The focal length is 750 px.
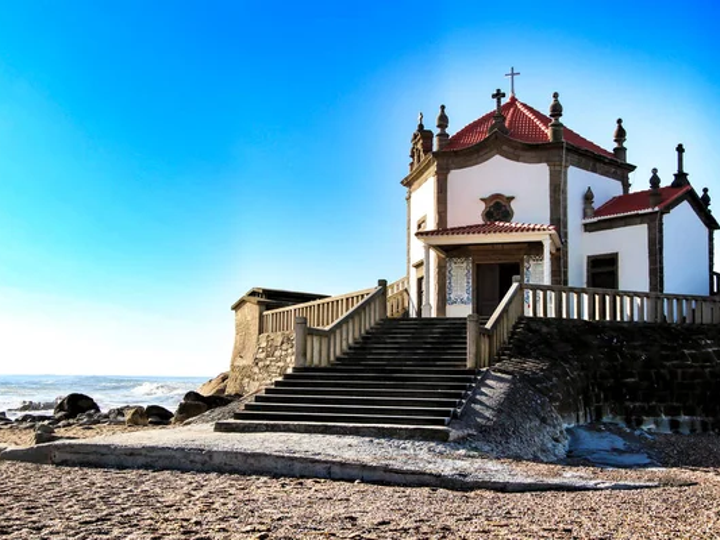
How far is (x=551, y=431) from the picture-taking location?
1230 cm

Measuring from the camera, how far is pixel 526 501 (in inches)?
283

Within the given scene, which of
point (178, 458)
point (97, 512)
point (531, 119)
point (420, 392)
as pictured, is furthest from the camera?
point (531, 119)

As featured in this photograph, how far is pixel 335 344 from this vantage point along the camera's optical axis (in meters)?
15.1

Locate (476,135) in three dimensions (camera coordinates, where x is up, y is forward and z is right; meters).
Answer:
(4.06, 22.58, 3.51)

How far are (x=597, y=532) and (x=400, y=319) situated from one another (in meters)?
11.7

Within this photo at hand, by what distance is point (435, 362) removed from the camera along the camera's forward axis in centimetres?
1442

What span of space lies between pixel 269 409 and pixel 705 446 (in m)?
7.89

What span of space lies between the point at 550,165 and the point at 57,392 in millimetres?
47852

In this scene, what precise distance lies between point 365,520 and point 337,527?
328mm

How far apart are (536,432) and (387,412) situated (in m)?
2.39

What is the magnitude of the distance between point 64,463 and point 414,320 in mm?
9153

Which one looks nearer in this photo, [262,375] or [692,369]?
[692,369]

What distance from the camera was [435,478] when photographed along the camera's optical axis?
8192 mm

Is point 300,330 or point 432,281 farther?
point 432,281

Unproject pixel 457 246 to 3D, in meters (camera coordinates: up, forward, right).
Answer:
(0.66, 20.83, 2.71)

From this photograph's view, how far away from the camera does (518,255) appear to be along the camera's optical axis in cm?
2043

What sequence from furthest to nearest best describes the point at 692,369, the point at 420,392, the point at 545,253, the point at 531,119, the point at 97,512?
the point at 531,119, the point at 545,253, the point at 692,369, the point at 420,392, the point at 97,512

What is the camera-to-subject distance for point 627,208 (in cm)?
2137

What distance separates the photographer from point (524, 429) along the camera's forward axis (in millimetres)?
11613

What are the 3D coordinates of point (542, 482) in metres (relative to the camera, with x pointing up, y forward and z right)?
(-2.24, 7.85, 1.92)

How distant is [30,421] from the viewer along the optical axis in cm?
2352
